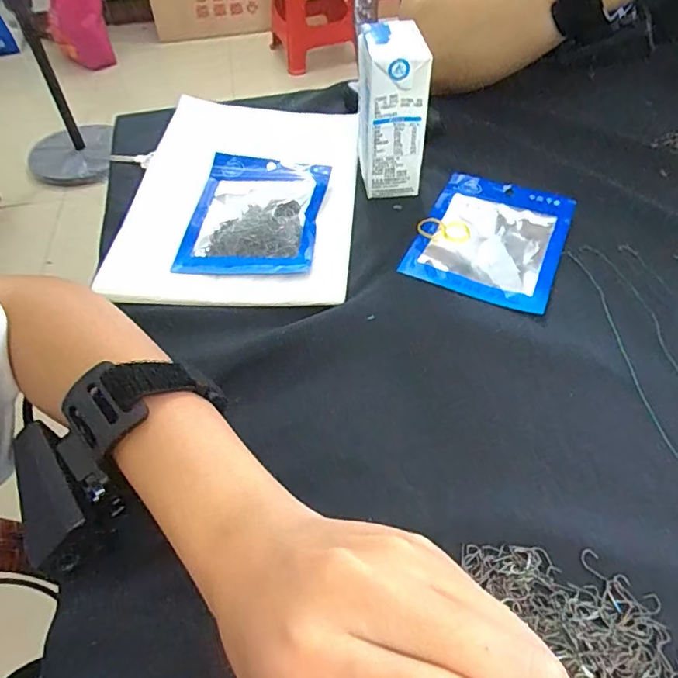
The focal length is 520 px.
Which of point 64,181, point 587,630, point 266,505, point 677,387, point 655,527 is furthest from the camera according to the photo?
point 64,181

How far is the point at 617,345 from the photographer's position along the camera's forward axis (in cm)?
30.8

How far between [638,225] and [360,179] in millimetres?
213

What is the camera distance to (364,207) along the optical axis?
1.360 ft

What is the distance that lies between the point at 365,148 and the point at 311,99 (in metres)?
0.170

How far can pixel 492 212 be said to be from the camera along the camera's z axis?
1.297 feet

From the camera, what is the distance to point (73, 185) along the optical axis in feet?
6.087

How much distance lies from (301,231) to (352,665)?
0.999ft

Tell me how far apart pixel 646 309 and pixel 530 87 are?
23.7 cm

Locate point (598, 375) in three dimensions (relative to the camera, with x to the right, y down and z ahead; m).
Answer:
(0.148, 0.021, 0.295)

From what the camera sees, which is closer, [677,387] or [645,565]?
[645,565]

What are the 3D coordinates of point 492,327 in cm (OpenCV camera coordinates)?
(9.6, -0.7, 32.1)

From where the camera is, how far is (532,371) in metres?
0.299

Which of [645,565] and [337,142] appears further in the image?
[337,142]

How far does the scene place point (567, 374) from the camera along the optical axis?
29.7cm

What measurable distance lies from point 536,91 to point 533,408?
31.1 centimetres

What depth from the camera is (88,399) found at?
0.221 metres

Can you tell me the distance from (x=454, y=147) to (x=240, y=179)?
0.640ft

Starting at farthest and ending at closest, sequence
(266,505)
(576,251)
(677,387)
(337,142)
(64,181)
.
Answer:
(64,181)
(337,142)
(576,251)
(677,387)
(266,505)

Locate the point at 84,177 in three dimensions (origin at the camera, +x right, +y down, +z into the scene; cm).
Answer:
(-94.7, -60.3, 192.5)

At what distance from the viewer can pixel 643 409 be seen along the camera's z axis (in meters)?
0.278

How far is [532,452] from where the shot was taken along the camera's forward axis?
0.269 meters

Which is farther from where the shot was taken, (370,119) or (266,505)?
(370,119)
